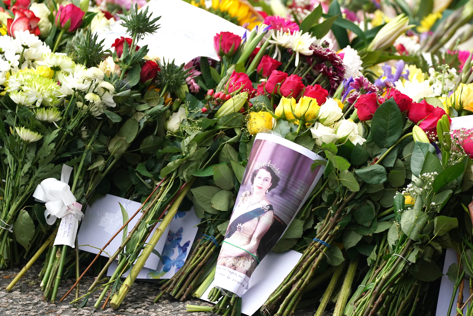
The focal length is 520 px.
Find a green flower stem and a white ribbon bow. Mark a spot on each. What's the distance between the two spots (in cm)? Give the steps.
Green flower stem: pixel (149, 248), depth ≈ 90.9 cm
White ribbon bow: pixel (58, 197), depth ≈ 90.4 cm
Offset across the image ≈ 18.1 cm
Depth offset = 90.9 - 90.4 = 0.5 cm
Straight-line distance = √(offset across the image² + depth offset²) = √(18.1² + 0.5²) = 18.1 cm
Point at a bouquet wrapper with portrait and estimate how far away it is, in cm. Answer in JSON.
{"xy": [264, 206], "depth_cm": 84.6}
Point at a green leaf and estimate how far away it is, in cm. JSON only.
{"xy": [387, 124], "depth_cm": 85.7}
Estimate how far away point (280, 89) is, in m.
0.956
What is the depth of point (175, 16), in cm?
115.1
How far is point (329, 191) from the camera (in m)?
0.865
